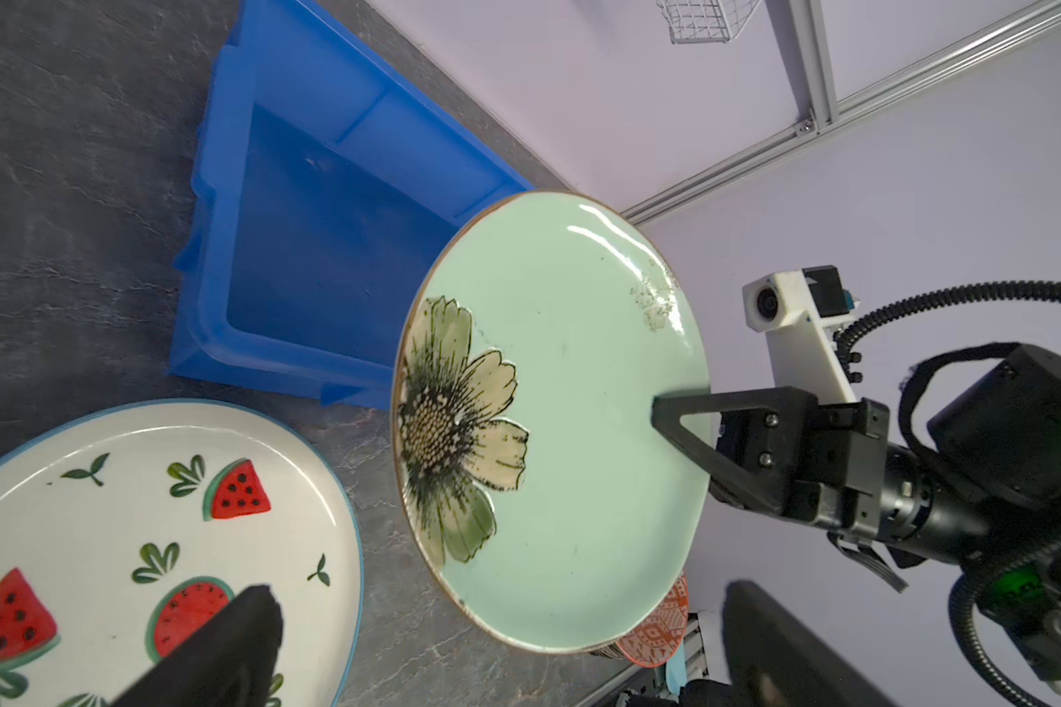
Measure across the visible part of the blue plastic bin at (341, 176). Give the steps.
Actual span ≈ 25.4 cm
Opposite edges: (196, 377), (395, 73)
Span in pixels = √((395 − 196)² + (377 − 73)²) = 363 px
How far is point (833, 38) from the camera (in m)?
0.649
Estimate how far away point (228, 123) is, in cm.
24.0
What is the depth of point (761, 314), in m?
0.294
